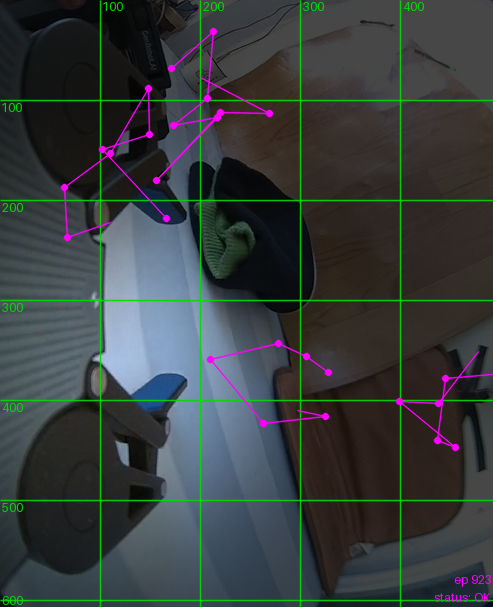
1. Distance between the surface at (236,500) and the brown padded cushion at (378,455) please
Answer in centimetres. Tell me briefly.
23.0 centimeters
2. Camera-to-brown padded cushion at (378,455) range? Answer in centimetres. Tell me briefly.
Depth: 30.8 centimeters.
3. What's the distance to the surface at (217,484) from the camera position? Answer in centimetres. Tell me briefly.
About 17.5 centimeters from the camera.
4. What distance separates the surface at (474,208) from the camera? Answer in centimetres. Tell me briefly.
About 30.2 centimeters.
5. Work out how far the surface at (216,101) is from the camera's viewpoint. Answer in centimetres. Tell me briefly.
53.9 centimeters, roughly.
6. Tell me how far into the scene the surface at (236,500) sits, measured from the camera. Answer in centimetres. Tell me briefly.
It's about 18.2 centimeters away.
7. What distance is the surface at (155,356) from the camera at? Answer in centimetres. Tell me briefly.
18.0 centimeters from the camera.
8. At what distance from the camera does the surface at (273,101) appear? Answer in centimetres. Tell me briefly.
47.1 centimeters, roughly.
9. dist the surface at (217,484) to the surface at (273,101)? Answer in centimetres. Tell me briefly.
It's about 62.3 centimeters.
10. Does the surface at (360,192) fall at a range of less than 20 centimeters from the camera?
No.
